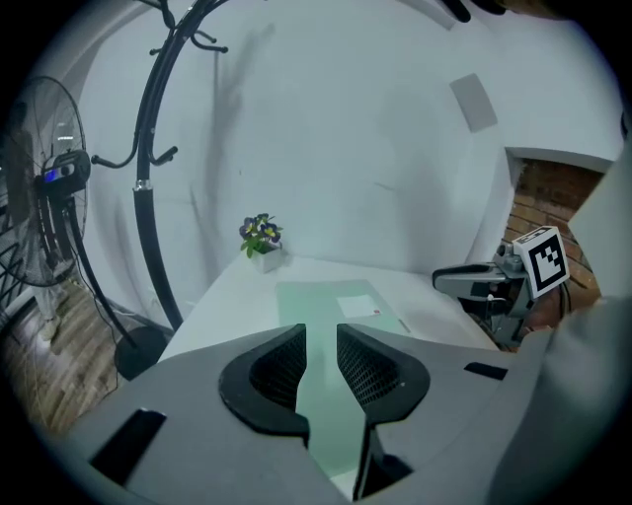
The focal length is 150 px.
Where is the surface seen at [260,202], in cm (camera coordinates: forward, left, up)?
(44.8, 19.1, 15.5)

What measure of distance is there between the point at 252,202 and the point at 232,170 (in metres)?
0.124

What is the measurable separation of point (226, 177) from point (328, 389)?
575mm

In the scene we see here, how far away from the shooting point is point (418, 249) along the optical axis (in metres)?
0.571

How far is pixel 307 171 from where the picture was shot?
0.426 meters

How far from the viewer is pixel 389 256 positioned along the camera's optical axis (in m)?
0.571

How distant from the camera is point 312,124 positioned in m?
0.369

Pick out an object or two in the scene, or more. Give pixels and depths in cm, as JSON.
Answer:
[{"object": "folder", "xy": [331, 302], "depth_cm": 29.1}]

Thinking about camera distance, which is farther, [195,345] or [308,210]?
[308,210]

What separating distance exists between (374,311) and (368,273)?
0.256 m

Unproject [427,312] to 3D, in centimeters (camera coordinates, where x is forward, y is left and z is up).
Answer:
(37.7, -32.5, -18.7)

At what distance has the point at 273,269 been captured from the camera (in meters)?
0.419

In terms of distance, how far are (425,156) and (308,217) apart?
0.486m

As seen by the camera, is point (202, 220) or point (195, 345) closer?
point (195, 345)

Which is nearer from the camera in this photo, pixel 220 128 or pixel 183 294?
pixel 220 128

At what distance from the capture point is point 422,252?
0.581 meters

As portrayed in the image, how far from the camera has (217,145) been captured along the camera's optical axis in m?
0.358

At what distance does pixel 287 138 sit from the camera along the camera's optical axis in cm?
38.0
